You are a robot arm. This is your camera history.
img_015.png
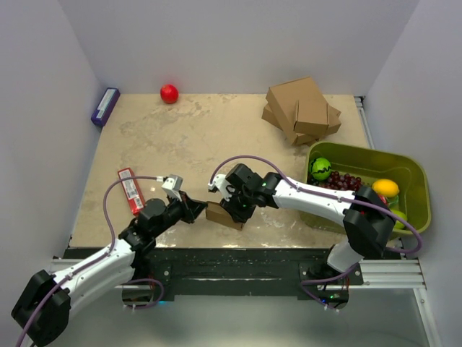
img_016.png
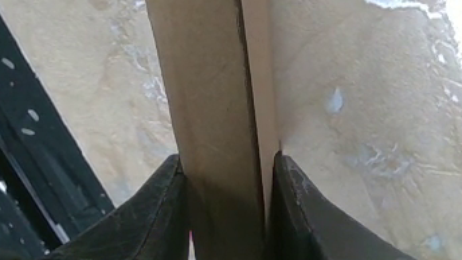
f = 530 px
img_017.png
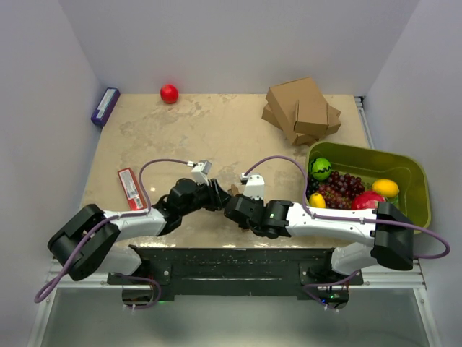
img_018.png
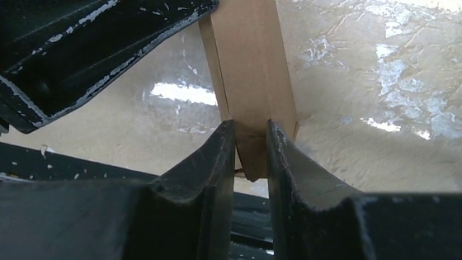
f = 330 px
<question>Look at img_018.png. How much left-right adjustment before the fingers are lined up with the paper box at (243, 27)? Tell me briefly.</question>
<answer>Probably 3 mm to the left.</answer>
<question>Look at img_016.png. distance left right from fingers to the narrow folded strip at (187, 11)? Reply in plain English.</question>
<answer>Roughly 9 mm to the left for the narrow folded strip at (187, 11).</answer>
